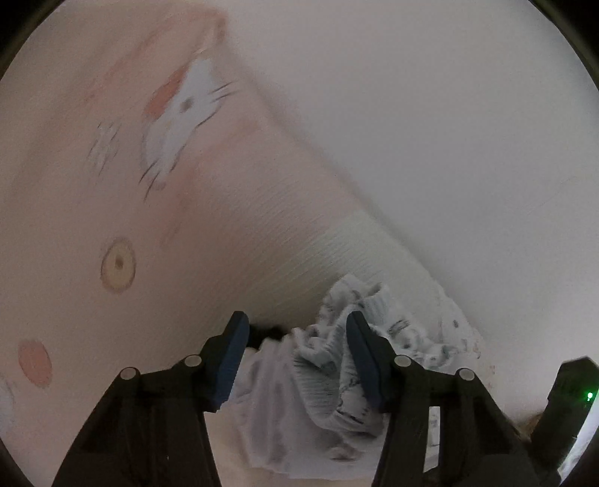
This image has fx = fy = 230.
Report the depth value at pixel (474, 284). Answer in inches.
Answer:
10.1 in
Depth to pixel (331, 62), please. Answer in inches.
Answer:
8.2 in
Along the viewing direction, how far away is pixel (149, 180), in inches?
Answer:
9.6 in
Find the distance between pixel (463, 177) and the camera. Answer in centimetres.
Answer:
20.8 cm
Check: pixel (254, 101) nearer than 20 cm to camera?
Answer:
No
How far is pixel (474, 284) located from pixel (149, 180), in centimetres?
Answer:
46.7 cm
